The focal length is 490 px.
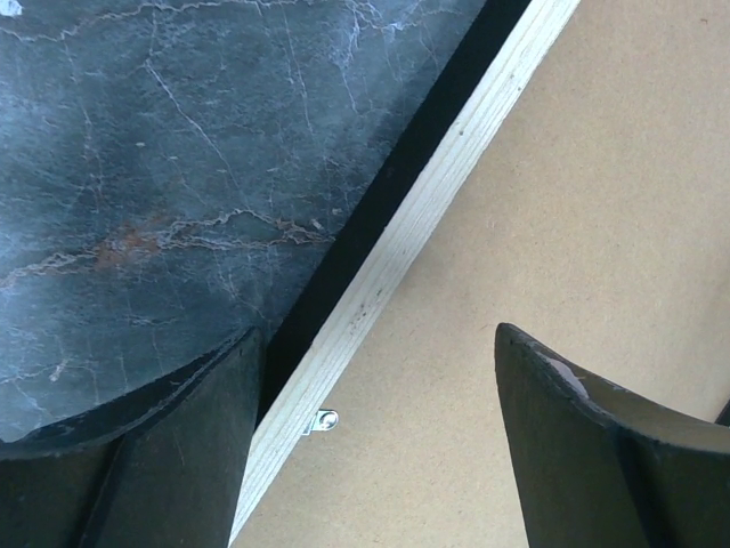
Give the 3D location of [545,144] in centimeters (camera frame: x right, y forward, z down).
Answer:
(6.5, 17.5, -4.6)

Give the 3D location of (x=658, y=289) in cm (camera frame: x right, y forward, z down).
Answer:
(14.9, 24.4, 0.8)

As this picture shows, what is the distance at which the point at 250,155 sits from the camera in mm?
135

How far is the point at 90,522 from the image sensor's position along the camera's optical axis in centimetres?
6.2

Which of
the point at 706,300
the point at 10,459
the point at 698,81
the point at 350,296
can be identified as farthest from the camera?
the point at 706,300

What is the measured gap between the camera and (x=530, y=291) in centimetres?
19.9

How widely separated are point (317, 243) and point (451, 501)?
141 millimetres

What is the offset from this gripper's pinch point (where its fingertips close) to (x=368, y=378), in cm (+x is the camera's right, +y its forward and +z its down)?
(-0.2, 2.7, 1.8)

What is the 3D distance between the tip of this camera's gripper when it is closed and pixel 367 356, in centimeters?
2.5

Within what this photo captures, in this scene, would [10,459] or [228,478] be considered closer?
[10,459]

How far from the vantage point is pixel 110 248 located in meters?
0.126

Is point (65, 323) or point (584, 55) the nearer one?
point (65, 323)

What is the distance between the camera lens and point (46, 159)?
114mm

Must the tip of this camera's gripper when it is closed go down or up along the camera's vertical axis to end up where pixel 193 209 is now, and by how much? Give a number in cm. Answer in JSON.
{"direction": "up", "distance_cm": 3.6}

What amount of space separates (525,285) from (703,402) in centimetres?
22.1

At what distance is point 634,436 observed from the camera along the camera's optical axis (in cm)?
6.7

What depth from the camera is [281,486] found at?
17.4cm

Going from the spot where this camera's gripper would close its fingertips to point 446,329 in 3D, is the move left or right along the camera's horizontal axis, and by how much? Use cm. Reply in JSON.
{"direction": "right", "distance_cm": 2.7}

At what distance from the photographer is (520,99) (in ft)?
0.536

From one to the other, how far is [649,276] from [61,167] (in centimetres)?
24.3

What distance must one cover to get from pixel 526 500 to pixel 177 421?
0.081m

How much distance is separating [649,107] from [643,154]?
19 millimetres

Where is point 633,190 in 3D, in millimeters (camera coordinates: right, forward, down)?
(115, 206, -36)

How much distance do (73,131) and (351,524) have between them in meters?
0.167

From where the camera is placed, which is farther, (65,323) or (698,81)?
(698,81)

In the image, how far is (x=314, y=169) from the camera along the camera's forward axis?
0.145 m

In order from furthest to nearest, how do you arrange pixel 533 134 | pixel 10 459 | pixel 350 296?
pixel 533 134 > pixel 350 296 > pixel 10 459
